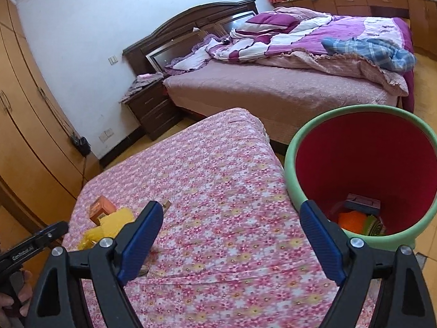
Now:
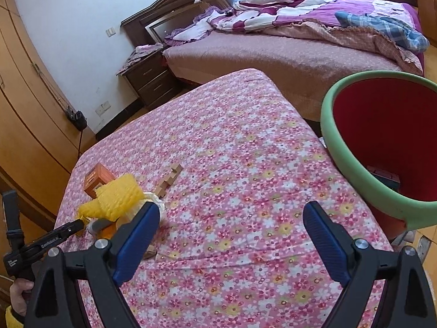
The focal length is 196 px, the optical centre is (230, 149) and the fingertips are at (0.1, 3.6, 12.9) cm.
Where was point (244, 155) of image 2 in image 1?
[219, 195]
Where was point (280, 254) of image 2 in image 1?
[238, 276]
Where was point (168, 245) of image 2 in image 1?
[157, 266]
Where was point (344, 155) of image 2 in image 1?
[298, 196]
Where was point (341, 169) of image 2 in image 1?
[297, 208]
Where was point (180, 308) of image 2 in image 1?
[163, 314]
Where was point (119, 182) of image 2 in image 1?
[120, 214]
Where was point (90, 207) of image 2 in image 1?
[95, 233]
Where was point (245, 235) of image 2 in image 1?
[214, 260]
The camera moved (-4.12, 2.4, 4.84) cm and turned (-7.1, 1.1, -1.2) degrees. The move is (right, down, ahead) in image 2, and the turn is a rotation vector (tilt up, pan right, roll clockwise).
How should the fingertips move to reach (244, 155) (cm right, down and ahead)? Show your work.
In image 1: (219, 195)
Lens distortion: small
Without the rotation = (219, 195) rotated by (7.1, -1.1, 1.2) degrees = (215, 170)
Parallax in x = 215 - 244 = -29 px
Pixels from centre = 215 - 230 = -15 px
Depth = (focal length * move right - pixels from centre * move ahead) / parallax = (196 * (-4.12) - (-15) * 4.84) / (-29) = (-807.52 - (-72.6)) / (-29) = -734.92 / (-29) = 25.3 cm
Right of the camera = (x - centre x) * depth / focal length = (244 - 230) * 25.3 / 196 = 1.8 cm
Down from the camera = (y - centre y) * depth / focal length = (155 - 149) * 25.3 / 196 = 0.8 cm
From the fingertips = (right, down, depth) - fingertips = (1.8, 0.8, 25.3) - (0.1, 3.6, 12.9) = (1.7, -2.8, 12.4) cm
Between the fingers? no
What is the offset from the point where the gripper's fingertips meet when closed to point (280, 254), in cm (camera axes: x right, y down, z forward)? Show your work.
In image 1: (238, 276)
Lens distortion: too large to triangulate
Depth by eye ≈ 15.2 cm
Right of the camera ≈ 4.4 cm
Down from the camera ≈ 9.3 cm
From the fingertips = (right, down, depth) - fingertips = (4.4, 9.3, 15.2) - (0.1, 3.6, 12.9) = (4.3, 5.7, 2.3) cm
Between the fingers? no
